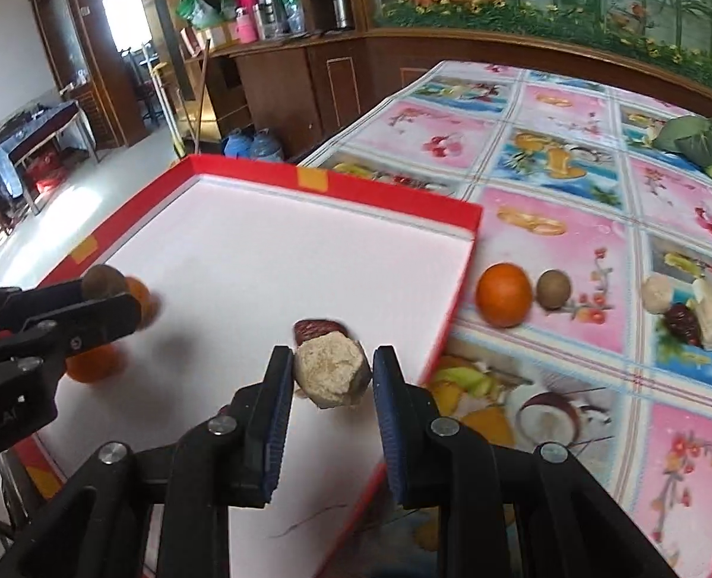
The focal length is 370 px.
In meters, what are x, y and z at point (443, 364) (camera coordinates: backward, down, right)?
(-0.176, 0.038, 0.044)

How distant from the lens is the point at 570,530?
47 millimetres

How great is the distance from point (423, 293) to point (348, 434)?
8.9 centimetres

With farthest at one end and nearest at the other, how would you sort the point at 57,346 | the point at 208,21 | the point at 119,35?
the point at 119,35 → the point at 208,21 → the point at 57,346

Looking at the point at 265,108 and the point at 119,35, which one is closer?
the point at 265,108

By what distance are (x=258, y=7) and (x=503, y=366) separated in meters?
1.78

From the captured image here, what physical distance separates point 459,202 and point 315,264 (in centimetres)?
9.6

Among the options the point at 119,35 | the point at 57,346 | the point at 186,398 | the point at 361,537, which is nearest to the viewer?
the point at 57,346

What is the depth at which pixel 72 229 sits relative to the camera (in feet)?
6.23

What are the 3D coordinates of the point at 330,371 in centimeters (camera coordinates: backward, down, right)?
(-11.2, 2.6, -0.8)

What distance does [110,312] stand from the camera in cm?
11.7

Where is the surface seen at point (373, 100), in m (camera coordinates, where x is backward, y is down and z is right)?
(-1.367, -0.774, 0.081)

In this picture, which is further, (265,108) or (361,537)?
(265,108)

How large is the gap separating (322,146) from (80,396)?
295mm

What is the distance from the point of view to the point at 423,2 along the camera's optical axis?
39.53 inches

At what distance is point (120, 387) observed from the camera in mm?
167

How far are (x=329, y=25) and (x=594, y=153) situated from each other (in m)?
1.40

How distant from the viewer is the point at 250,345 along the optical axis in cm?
18.4

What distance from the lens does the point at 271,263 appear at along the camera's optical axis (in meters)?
0.23

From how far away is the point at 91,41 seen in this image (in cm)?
202.3

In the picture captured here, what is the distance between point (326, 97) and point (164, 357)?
55.42 inches

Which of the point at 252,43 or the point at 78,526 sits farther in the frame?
the point at 252,43

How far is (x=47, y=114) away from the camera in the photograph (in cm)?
212.7
